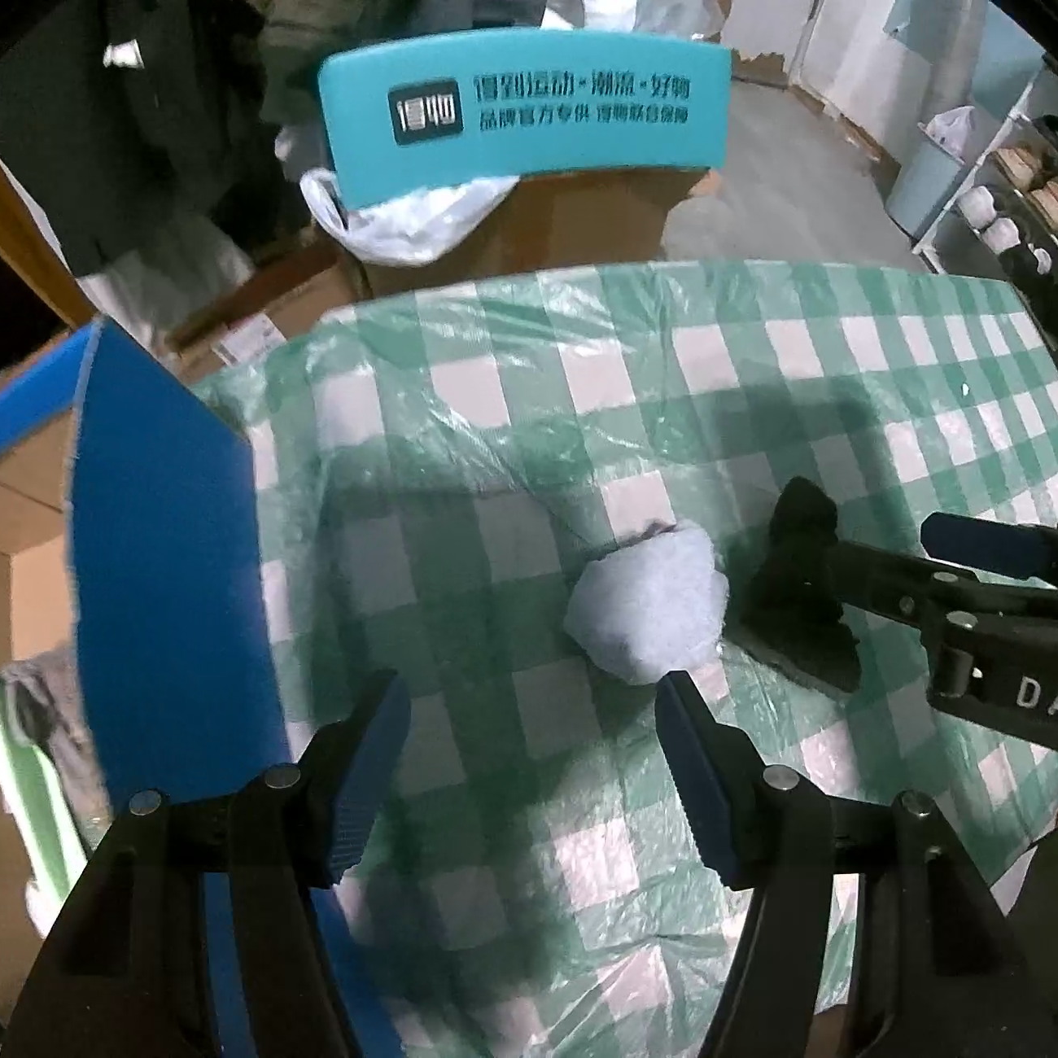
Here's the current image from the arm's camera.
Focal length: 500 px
* **pixel of the open blue-sided cardboard box:** x=159, y=587
* **gripper opening for the pale grey balled sock:** 57 millimetres
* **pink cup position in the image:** pink cup not found
